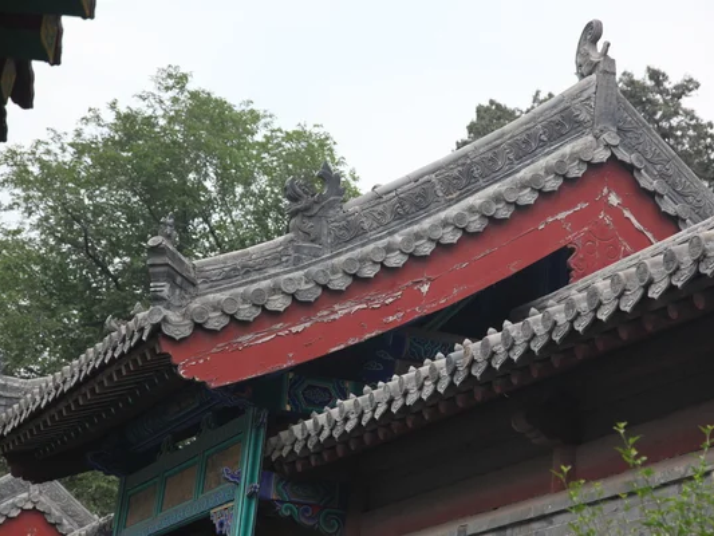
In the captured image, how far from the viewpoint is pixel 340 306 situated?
979cm

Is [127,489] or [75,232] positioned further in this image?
[75,232]

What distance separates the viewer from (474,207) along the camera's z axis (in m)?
10.0

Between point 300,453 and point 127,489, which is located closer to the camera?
point 300,453

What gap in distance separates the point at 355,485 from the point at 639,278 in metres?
4.13

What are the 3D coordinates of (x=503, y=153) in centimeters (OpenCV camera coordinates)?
(119, -94, 1050)

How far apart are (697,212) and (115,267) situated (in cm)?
1770

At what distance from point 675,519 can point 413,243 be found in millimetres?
4995

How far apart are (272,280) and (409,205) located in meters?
1.38

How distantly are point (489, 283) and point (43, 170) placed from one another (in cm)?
1906

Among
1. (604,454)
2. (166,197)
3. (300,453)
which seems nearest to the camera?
(604,454)

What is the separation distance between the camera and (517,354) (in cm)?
688

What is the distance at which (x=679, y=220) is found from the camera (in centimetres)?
1047

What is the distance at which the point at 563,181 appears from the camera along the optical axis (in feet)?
33.2

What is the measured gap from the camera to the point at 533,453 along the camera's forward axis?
7.89 m

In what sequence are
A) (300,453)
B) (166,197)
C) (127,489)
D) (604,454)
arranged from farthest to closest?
(166,197)
(127,489)
(300,453)
(604,454)

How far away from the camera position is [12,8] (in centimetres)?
386

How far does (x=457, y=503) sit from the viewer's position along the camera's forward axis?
848cm

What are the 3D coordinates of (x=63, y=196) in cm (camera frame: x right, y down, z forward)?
(-611, -149, 2683)

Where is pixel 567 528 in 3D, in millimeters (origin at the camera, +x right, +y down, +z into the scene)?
(1152, 1427, 7030)

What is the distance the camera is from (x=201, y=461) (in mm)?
10635

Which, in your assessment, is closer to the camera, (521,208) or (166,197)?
(521,208)

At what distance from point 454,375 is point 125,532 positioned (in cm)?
560
